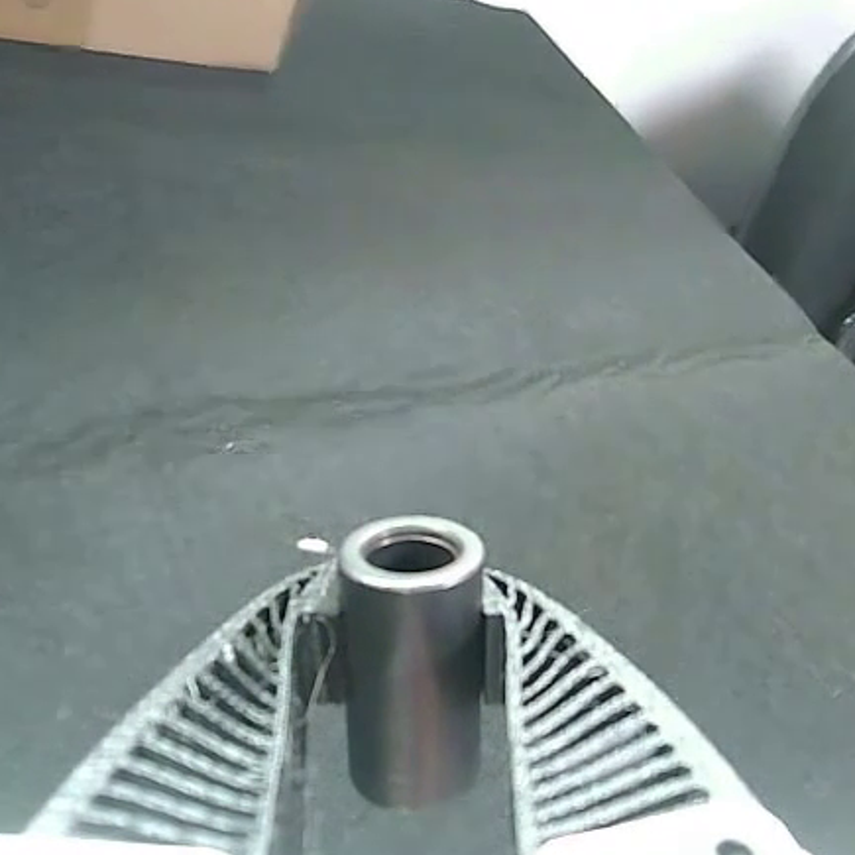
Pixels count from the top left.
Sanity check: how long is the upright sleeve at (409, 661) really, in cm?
4.1 centimetres
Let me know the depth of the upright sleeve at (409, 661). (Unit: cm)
11.8 centimetres
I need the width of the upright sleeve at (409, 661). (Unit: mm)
21 millimetres
